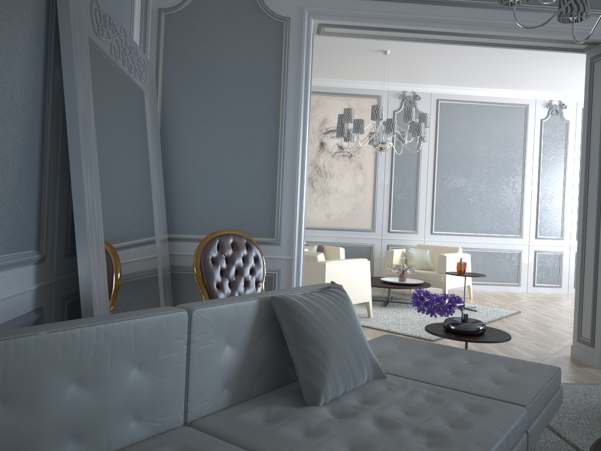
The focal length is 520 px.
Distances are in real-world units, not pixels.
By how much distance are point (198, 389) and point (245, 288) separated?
1582mm

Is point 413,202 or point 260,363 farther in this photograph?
point 413,202

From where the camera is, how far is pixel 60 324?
115 centimetres

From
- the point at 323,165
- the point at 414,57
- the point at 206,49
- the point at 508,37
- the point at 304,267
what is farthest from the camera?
the point at 323,165

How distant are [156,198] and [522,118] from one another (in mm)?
5827

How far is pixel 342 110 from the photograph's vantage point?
22.9ft

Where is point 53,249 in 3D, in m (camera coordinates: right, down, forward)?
(-0.89, 0.12, 1.89)

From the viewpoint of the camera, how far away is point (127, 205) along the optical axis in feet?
7.72

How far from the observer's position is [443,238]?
23.3ft

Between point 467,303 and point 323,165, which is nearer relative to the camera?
point 467,303

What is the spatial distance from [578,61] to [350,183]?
298 cm

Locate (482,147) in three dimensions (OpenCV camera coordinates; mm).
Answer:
(2483, -947, 7114)

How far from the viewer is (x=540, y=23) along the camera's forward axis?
11.2 ft

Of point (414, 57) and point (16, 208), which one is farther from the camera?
point (414, 57)

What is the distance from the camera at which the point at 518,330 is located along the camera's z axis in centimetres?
458

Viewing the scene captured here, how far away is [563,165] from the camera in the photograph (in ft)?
23.6

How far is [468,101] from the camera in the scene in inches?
279

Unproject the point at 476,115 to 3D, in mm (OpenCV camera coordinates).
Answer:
(2408, -1379, 7106)

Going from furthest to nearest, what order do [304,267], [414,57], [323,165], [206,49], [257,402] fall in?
1. [323,165]
2. [414,57]
3. [304,267]
4. [206,49]
5. [257,402]

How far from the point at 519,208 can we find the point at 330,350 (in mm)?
6268

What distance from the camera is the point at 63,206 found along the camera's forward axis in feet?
6.44

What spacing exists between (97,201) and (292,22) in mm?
1952

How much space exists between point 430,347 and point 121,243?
144 cm
